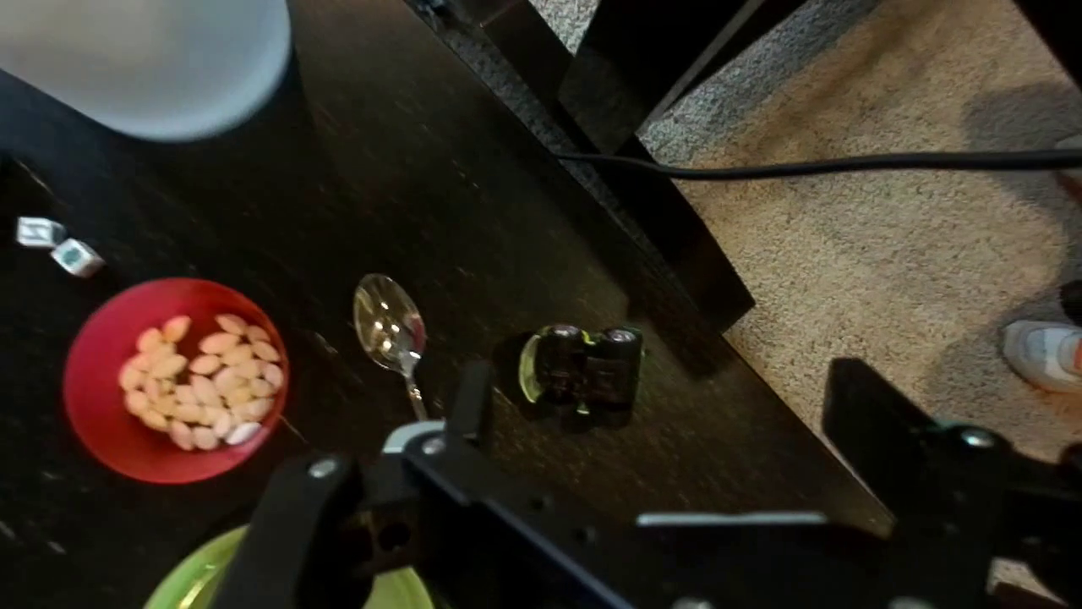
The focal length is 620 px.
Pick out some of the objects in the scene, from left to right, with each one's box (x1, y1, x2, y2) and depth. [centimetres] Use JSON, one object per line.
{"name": "white letter bead", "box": [16, 217, 66, 250], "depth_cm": 39.9}
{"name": "white letter bead", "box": [51, 239, 105, 278], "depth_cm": 40.1}
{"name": "red bowl", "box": [63, 277, 289, 484], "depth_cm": 36.8}
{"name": "silver spoon", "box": [353, 274, 429, 420], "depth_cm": 41.6}
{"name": "white shoe", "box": [1003, 321, 1082, 393], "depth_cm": 91.8}

